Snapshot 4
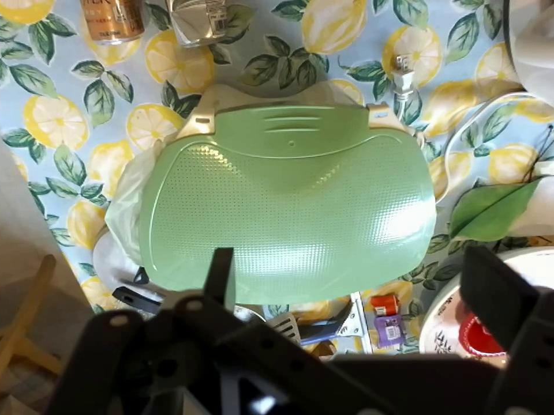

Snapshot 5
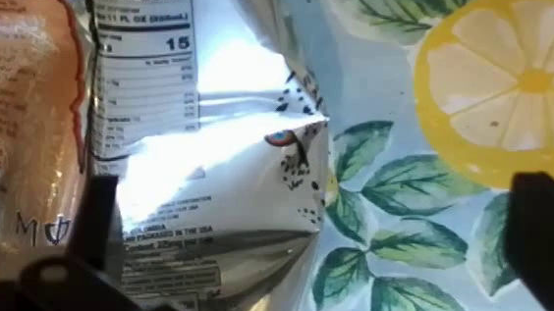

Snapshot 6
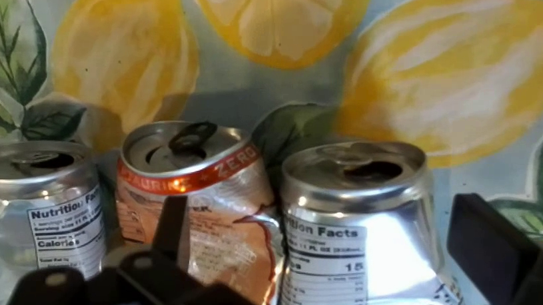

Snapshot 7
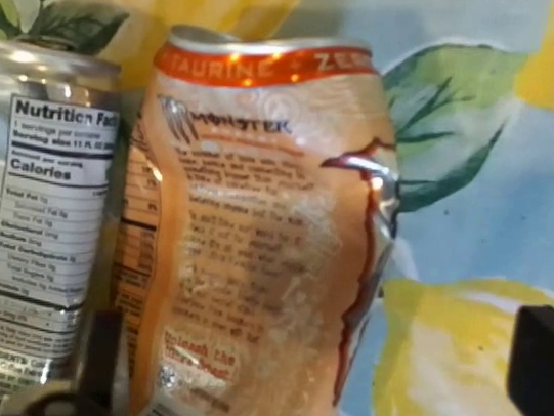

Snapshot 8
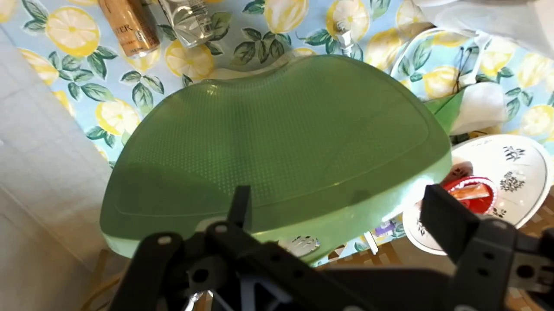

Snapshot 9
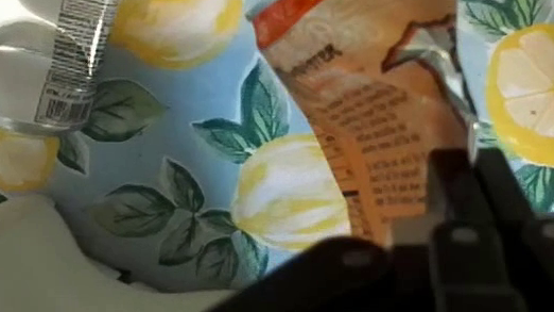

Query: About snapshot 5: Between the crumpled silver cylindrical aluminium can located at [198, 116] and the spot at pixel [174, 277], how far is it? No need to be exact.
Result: 6 centimeters
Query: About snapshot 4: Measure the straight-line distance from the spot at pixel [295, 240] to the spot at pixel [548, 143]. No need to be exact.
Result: 48 centimeters
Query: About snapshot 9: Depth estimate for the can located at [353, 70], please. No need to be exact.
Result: 17 centimeters
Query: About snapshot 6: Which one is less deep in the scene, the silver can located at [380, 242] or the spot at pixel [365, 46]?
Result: The silver can located at [380, 242]
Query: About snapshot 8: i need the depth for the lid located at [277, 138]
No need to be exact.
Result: 24 centimeters
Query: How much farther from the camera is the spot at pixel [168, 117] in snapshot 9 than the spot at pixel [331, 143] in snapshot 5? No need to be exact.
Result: 18 centimeters
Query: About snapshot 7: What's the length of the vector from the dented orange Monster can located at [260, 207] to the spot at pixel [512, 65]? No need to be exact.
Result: 8 centimeters
